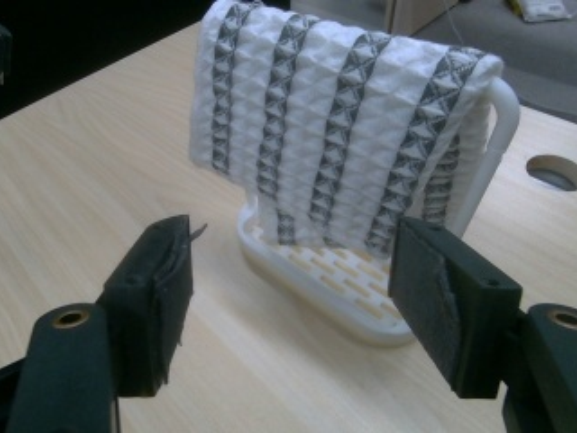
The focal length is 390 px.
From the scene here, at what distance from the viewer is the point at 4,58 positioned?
7.84 inches

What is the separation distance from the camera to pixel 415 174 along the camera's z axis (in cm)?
17.7

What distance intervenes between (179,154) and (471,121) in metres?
0.324

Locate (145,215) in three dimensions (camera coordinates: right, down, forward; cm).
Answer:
(-13.7, -0.1, 36.5)

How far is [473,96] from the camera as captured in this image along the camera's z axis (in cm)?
14.9

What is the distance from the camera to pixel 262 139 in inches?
8.46

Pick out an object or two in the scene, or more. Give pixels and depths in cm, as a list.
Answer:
- rack [325,278]: 30.3 cm
- cloth [343,118]: 18.2 cm

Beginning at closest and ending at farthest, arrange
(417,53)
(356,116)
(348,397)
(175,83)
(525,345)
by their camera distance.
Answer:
(525,345)
(417,53)
(356,116)
(348,397)
(175,83)

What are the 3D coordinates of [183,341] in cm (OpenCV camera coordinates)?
(-7.9, 9.3, 28.5)

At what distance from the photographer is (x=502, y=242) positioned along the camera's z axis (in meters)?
0.335

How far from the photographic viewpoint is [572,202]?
35.9cm

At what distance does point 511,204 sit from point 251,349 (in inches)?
10.17

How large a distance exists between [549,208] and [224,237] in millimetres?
283

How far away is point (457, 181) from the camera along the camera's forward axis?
7.29 inches

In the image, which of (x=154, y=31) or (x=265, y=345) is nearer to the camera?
(x=265, y=345)

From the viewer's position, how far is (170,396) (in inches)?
10.27

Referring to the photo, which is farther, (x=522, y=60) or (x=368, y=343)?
(x=522, y=60)

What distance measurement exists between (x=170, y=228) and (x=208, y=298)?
0.234 metres
